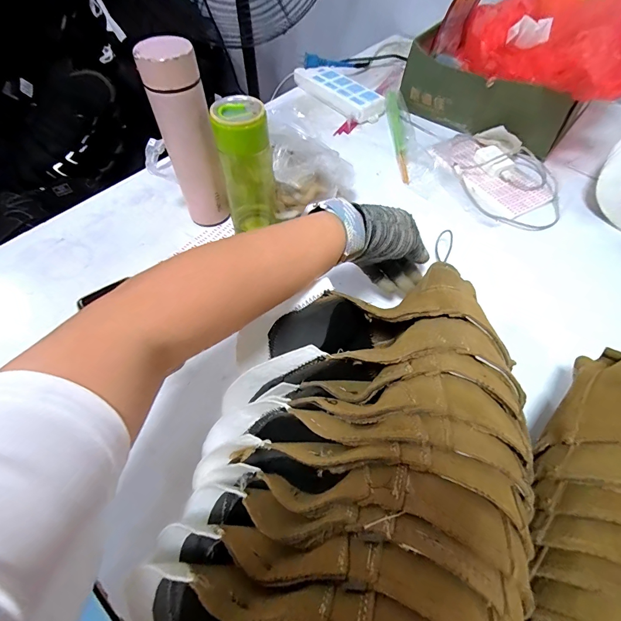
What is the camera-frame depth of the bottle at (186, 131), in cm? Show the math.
Edges: (157, 36), (220, 224)
Real size across the view ≈ 26.0 cm
Apparent size = √((220 - 157)² + (224 - 36)²) = 198 px
Focal length ≈ 350 px
Distance from the camera = focal length × real size / apparent size = 350 × 26.0 / 198 = 46.0 cm
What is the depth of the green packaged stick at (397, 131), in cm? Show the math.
Edges: (391, 90), (405, 183)
Real size across the view ≈ 18.8 cm
Apparent size = √((405 - 391)² + (183 - 90)²) = 94 px
Distance from the camera = focal length × real size / apparent size = 350 × 18.8 / 94 = 70.0 cm
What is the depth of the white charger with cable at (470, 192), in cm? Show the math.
Edges: (461, 185), (557, 185)
Real size across the view ≈ 16.5 cm
Apparent size = 557 - 461 = 96 px
Distance from the camera = focal length × real size / apparent size = 350 × 16.5 / 96 = 60.2 cm
